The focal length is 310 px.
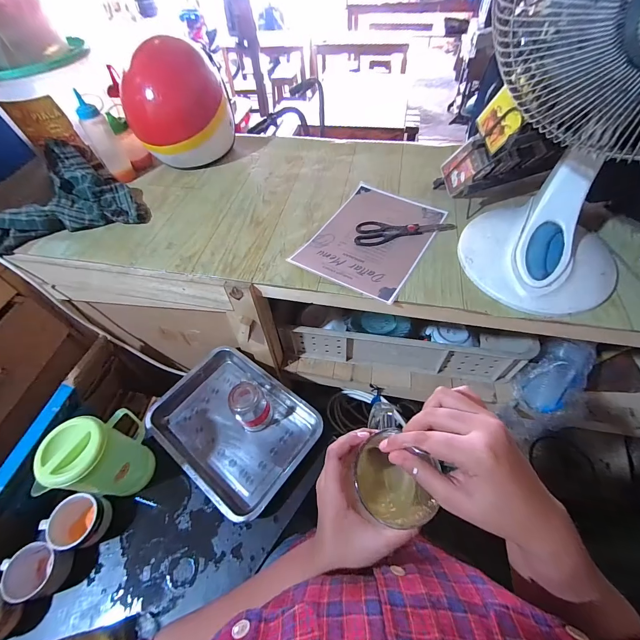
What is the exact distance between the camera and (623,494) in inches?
42.56

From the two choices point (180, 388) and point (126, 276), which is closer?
point (126, 276)

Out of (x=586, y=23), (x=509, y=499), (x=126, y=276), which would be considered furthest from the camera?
(x=126, y=276)

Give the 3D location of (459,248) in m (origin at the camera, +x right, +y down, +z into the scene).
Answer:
(0.267, -0.137, 0.594)

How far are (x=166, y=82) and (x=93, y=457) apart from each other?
0.799 m

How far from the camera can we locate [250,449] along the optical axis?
0.696 metres

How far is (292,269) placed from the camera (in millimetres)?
582

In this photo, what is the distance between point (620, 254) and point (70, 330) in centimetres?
127.4

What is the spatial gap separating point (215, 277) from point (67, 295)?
45.7cm

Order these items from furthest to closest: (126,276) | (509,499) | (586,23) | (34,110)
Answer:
(34,110), (126,276), (586,23), (509,499)

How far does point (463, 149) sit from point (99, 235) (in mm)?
767

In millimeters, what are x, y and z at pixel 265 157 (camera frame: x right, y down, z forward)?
(-149, -443, 849)

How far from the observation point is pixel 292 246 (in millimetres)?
628

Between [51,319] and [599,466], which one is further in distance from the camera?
[599,466]

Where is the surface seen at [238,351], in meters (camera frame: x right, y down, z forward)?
(-0.213, 0.081, 0.812)

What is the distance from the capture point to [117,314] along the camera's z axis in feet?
2.764

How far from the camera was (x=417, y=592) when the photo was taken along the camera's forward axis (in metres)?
0.240

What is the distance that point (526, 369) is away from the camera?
0.731 metres

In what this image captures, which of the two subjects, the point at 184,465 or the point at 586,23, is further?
the point at 184,465

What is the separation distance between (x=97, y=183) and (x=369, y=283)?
0.707 m

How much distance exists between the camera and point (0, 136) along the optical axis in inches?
34.52

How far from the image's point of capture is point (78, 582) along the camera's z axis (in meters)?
0.582

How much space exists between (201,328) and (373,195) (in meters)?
0.570
